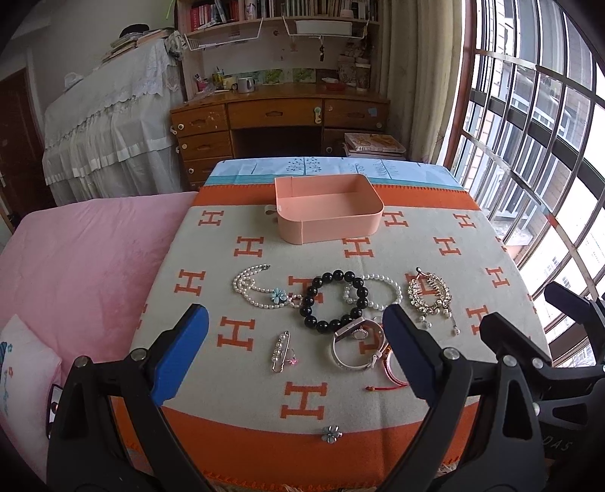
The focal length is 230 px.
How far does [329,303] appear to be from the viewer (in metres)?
0.295

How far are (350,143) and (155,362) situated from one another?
40.80 inches

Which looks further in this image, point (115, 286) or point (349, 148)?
point (349, 148)

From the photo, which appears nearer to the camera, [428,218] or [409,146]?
[428,218]

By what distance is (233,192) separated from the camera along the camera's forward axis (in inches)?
19.18

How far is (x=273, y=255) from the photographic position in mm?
357

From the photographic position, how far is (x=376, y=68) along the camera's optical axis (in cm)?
109.6

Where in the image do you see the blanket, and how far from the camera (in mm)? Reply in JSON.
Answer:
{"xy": [434, 260], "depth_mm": 334}

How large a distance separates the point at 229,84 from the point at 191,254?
1.385 metres

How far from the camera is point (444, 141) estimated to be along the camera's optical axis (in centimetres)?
66.1

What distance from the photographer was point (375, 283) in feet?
1.025

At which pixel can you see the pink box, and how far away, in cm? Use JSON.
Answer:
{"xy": [328, 207], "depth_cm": 43.1}

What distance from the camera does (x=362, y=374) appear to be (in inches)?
8.81

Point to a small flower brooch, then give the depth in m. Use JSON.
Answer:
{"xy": [332, 433], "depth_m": 0.173}

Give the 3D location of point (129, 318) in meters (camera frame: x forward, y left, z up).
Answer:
(0.404, 0.382, -0.187)

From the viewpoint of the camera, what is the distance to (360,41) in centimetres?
107.9

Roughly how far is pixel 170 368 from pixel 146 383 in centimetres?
1.5

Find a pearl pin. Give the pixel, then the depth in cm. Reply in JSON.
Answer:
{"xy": [281, 351], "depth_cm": 24.8}

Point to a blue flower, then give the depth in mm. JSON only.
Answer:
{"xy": [278, 296], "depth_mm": 302}

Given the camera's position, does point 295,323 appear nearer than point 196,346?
No

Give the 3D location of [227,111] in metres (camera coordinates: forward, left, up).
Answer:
(1.052, 0.362, 0.656)

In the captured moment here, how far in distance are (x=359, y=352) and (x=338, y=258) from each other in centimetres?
14.8
